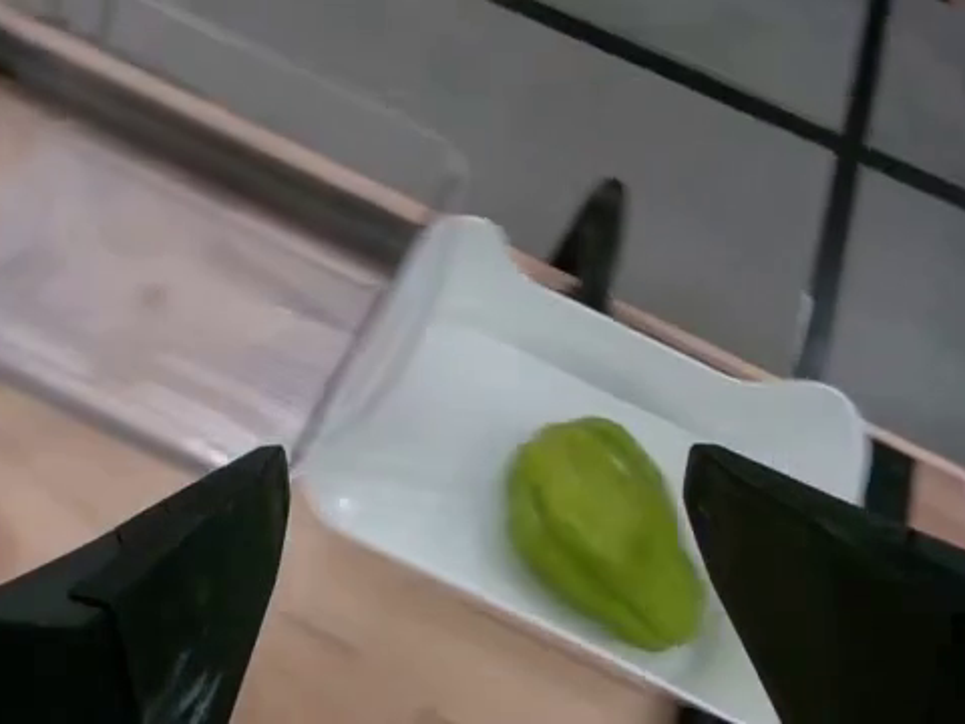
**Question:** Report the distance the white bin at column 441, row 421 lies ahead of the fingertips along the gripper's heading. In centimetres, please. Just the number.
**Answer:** 19.1

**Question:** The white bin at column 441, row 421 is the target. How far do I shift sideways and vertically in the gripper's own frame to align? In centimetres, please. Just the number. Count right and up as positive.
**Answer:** [-0.4, -8.1]

